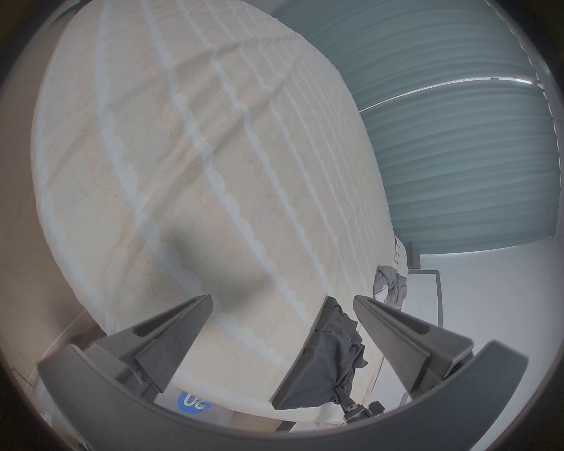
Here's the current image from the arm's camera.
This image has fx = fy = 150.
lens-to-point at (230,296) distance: 5.6 in.
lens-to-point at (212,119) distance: 5.5 in.
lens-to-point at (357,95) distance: 40.6 in.
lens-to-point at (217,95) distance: 5.6 in.
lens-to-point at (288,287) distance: 7.9 in.
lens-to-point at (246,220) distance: 6.5 in.
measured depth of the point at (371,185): 26.6 in.
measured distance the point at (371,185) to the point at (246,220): 28.8 in.
